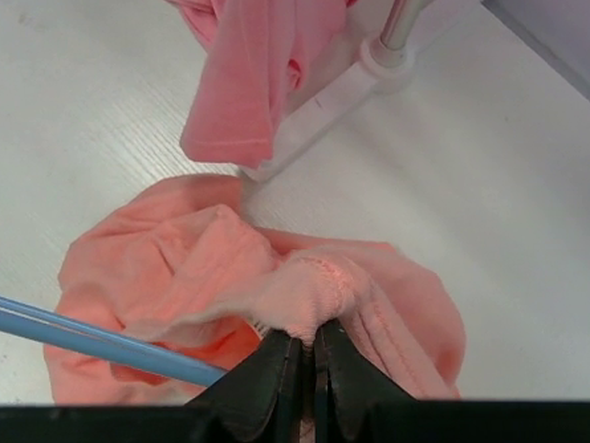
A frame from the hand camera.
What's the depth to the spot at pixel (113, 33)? around 50.5 centimeters
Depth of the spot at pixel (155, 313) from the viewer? around 36.4 centimeters
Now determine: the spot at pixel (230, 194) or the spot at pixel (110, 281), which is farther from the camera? the spot at pixel (230, 194)
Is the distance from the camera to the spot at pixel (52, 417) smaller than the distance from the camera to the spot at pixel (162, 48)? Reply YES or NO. YES
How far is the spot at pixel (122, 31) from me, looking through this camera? around 50.7 centimeters
